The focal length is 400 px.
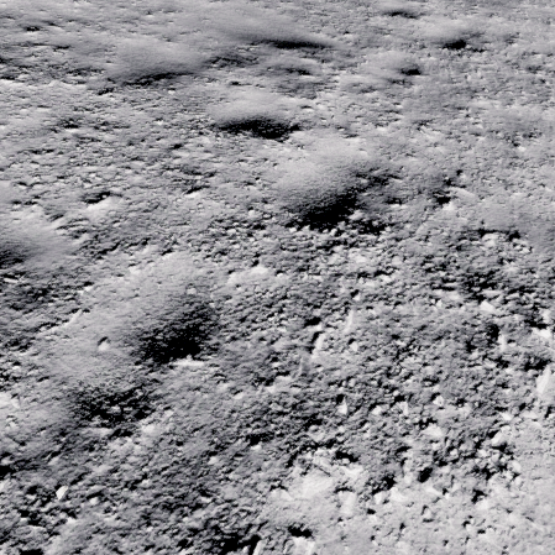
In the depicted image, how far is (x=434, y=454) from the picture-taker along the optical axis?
1.69 metres

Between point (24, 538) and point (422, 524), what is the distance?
1.39 meters

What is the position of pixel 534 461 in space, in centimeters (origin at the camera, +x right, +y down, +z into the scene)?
(107, 77, 174)

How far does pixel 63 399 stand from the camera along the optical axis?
1582 mm

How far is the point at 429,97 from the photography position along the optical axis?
405 cm

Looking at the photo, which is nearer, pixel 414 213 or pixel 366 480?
pixel 366 480

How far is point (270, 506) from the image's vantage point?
1.47 metres

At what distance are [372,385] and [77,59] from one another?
369 cm

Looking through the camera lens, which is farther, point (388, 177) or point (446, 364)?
point (388, 177)

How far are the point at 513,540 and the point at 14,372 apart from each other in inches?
81.3

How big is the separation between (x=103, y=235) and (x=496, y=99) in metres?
4.16

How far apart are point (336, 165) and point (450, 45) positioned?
3.56 meters

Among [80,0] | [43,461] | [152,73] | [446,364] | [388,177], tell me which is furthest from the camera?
[80,0]

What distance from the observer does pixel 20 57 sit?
3.32m

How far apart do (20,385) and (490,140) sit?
12.9 ft

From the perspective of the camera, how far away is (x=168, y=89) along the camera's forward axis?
3340mm

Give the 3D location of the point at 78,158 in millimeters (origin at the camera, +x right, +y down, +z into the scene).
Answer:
(-1333, -794, 2561)

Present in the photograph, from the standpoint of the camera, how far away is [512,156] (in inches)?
136

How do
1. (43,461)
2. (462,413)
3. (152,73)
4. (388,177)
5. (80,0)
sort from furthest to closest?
(80,0) → (152,73) → (388,177) → (462,413) → (43,461)

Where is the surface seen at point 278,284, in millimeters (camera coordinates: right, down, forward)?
(2, 39, 2161)

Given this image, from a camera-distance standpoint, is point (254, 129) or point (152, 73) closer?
point (254, 129)

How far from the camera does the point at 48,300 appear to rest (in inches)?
73.0

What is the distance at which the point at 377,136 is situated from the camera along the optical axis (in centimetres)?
337
